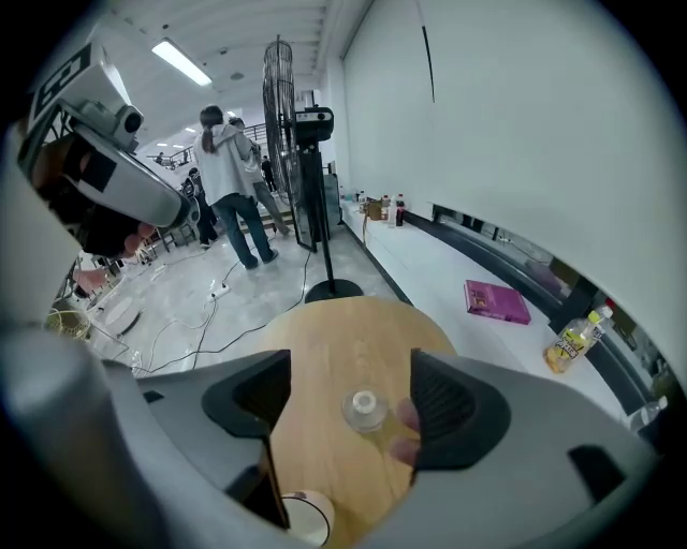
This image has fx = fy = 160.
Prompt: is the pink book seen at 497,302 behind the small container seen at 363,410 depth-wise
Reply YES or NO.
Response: YES.

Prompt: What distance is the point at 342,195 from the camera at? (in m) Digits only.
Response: 2.322

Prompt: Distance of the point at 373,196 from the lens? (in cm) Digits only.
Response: 160.7

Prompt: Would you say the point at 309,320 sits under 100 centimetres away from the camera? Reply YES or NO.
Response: YES.

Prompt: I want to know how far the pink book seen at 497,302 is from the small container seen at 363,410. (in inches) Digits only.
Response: 22.4

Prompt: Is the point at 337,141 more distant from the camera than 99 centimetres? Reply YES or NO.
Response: YES.

